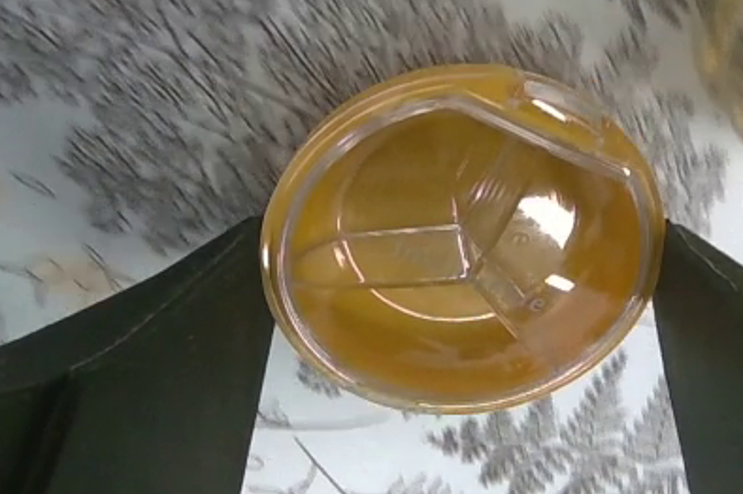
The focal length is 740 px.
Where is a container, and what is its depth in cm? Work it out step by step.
Location: (464, 227)
Opposite edges: (263, 239), (662, 239)
Apparent span = 662 − 263 = 399 px
Actual span ≈ 7.3 cm
Depth = focal length × actual span / apparent span = 740 × 7.3 / 399 = 13.5 cm
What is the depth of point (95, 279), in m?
0.149
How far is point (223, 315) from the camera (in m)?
0.110
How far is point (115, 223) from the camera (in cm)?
14.4
